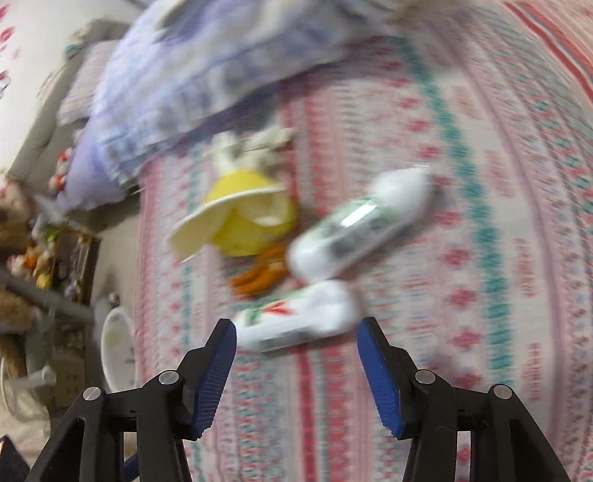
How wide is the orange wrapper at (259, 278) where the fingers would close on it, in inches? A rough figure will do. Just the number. 1
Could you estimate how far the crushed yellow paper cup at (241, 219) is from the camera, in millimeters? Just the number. 185
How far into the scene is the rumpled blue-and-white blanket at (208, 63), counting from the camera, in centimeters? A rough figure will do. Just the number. 20
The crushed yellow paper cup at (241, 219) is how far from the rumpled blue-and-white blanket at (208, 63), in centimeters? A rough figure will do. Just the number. 18
